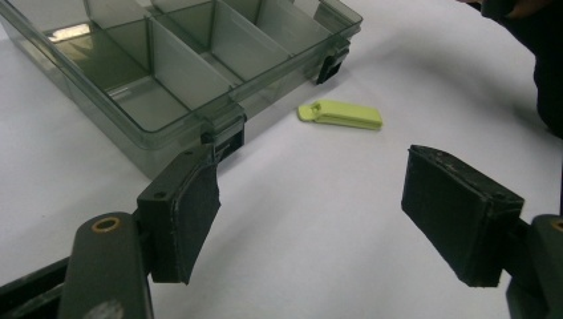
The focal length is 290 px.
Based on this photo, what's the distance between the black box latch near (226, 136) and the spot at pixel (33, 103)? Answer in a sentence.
The segment joining the black box latch near (226, 136) and the spot at pixel (33, 103) has a length of 10.4 cm.

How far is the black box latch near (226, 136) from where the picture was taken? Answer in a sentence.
The black box latch near (226, 136) lies at roughly 14.6 cm from the camera.

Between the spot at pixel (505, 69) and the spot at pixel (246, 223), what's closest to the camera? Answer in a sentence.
Depth-wise, of the spot at pixel (505, 69) and the spot at pixel (246, 223), the nearer is the spot at pixel (246, 223).

